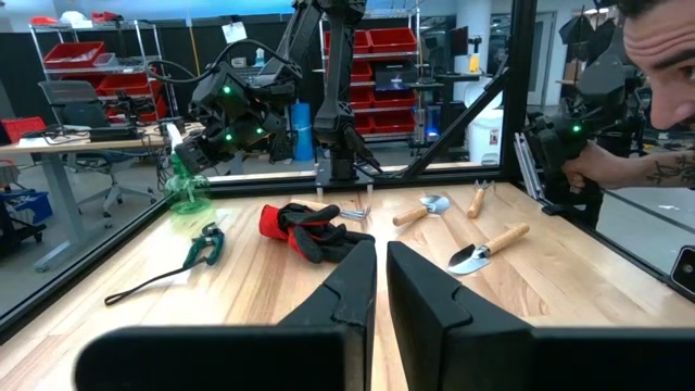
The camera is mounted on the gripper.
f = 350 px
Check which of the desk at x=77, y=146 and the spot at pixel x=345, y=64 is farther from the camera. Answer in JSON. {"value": "desk at x=77, y=146"}
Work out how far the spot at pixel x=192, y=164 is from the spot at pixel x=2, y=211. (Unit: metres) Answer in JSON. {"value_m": 2.813}
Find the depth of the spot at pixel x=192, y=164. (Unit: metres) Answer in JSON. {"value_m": 0.572}
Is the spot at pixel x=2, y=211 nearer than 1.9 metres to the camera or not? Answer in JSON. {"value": false}
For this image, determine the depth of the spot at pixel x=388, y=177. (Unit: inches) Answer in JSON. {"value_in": 30.3}
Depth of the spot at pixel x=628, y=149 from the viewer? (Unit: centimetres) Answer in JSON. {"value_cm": 75.8}
